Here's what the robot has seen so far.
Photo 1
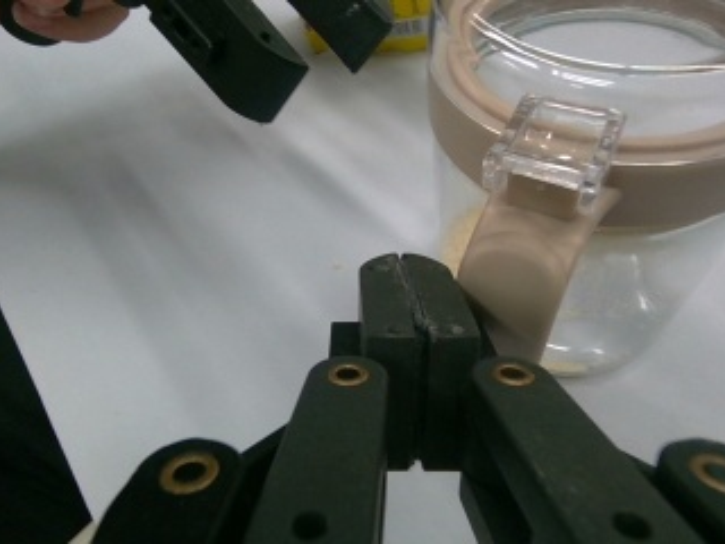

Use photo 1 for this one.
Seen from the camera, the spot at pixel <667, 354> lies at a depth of 15.9 cm.
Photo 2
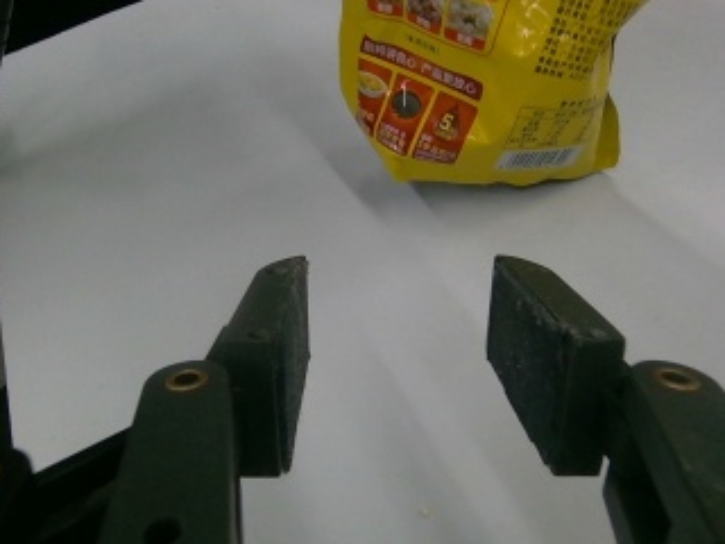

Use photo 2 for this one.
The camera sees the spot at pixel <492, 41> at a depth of 16.7 cm.
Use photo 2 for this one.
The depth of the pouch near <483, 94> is 17.8 cm.
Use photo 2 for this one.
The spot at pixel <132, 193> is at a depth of 25.9 cm.
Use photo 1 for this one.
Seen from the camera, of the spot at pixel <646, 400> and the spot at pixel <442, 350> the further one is the spot at pixel <646, 400>.
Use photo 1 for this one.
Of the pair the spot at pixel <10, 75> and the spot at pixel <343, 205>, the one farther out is the spot at pixel <10, 75>.
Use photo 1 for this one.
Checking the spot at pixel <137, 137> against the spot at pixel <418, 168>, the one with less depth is the spot at pixel <418, 168>.
